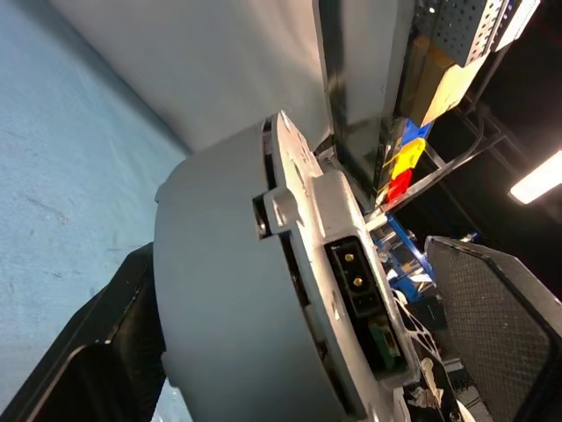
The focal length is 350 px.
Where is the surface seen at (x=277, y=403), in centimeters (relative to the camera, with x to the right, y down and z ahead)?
(0.0, 3.2, 5.9)

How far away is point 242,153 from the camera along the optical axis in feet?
0.247

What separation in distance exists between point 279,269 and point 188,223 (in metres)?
0.021

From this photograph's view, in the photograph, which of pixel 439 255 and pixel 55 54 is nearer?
pixel 439 255

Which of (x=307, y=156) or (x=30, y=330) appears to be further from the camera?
(x=30, y=330)

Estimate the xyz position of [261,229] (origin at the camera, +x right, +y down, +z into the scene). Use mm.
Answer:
(-3, 3, 65)

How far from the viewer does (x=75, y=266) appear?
224mm

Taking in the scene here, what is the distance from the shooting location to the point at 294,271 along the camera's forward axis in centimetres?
6.2

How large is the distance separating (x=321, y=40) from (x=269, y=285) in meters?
0.897

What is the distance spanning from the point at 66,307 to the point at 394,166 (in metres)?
1.070

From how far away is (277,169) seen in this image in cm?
7.0

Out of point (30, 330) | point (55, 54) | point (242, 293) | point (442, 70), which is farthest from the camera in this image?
point (442, 70)

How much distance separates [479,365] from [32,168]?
0.942ft

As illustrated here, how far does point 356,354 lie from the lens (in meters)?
0.065

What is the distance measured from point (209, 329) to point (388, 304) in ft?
0.119

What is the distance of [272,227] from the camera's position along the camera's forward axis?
64mm

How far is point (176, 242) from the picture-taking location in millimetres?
67

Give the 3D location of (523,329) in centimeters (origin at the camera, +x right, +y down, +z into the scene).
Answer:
(4.5, 2.1, 6.3)

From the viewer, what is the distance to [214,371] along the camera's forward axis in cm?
6.1

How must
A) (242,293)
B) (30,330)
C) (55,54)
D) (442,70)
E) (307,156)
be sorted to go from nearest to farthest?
(242,293) < (307,156) < (30,330) < (55,54) < (442,70)

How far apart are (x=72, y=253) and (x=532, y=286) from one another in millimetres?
248

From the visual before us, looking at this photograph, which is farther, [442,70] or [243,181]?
[442,70]

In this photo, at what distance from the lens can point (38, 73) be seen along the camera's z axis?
0.345 m
